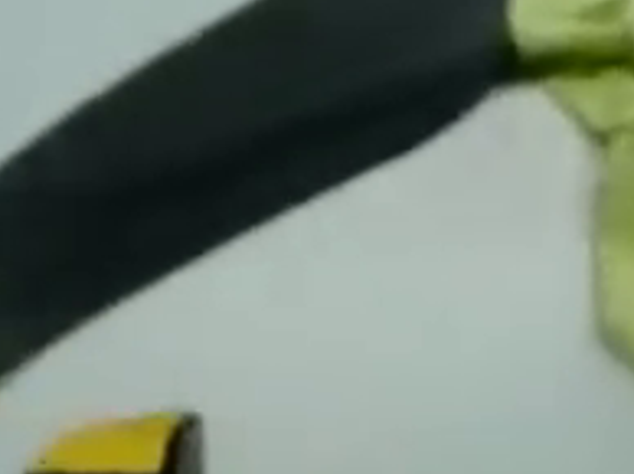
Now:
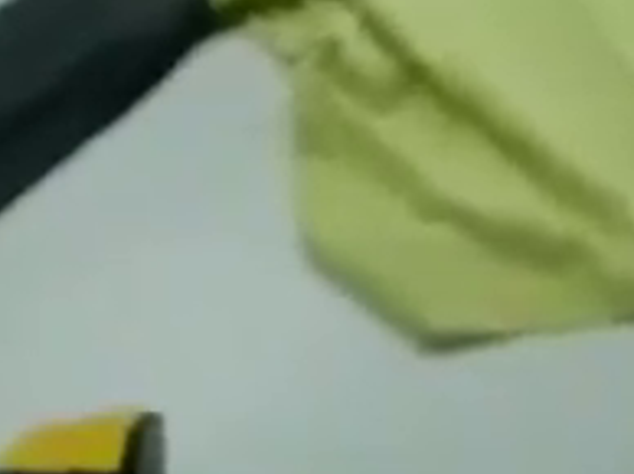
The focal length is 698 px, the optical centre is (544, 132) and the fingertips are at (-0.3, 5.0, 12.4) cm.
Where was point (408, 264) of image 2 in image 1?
out of view
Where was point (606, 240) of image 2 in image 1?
out of view
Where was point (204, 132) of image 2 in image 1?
[495, 182]
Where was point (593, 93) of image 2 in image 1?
out of view
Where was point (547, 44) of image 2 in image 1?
out of view
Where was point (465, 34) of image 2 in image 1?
out of view
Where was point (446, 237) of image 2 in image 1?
out of view
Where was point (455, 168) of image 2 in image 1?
out of view
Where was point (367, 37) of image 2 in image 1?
out of view
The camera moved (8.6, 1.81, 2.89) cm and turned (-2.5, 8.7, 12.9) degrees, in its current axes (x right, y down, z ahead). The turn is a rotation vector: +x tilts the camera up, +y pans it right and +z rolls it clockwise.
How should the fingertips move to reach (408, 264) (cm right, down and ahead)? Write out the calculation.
Match in image 1: out of view, so can't triangulate
Depth by eye ≈ 25.3 cm
Right of the camera ≈ -5.1 cm
Down from the camera ≈ 4.9 cm
From the fingertips = (right, down, depth) - fingertips = (-5.1, 4.9, 25.3) - (-0.3, 5.0, 12.4) = (-4.8, -0.1, 12.9) cm
If I closed now, would that point be between the fingertips? no
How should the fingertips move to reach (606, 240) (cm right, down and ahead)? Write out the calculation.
Match in image 1: out of view, so can't triangulate
Depth by eye ≈ 27.7 cm
Right of the camera = (x - centre x) · depth / focal length = (606 - 544) · 27.7 / 698 = 2.5 cm
Down from the camera = (y - centre y) · depth / focal length = (240 - 132) · 27.7 / 698 = 4.3 cm
From the fingertips = (right, down, depth) - fingertips = (2.5, 4.3, 27.7) - (-0.3, 5.0, 12.4) = (2.8, -0.7, 15.3) cm
If I closed now, would that point be between the fingertips? no
